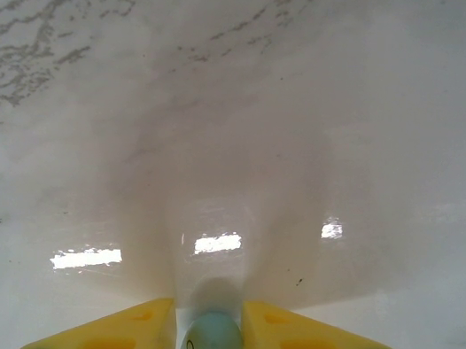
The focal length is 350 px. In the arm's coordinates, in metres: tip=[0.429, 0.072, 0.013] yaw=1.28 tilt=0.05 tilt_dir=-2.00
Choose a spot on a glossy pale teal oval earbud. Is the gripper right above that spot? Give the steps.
Glossy pale teal oval earbud: at (212, 345)
Going straight down, the gripper lands at: (208, 314)
Error right in the image ≈ 0.002 m
Error up in the image ≈ -0.003 m
Image right, in the arm's axes = (cos(yaw), sin(yaw)) = (cos(1.28), sin(1.28)) = (0.287, 0.958)
Image up, in the arm's axes = (-sin(yaw), cos(yaw)) = (-0.958, 0.287)
Move = error right · image right + error up · image up = 0.002 · (0.287, 0.958) + (-0.003) · (-0.958, 0.287) = (0.003, 0.001) m
Goal = tip + move = (0.429, 0.072) + (0.003, 0.001) = (0.432, 0.073) m
Length of the move = √(0.003² + 0.001²) = 0.003 m
Lined up (within 0.02 m)? 0.003 < 0.02, so yes
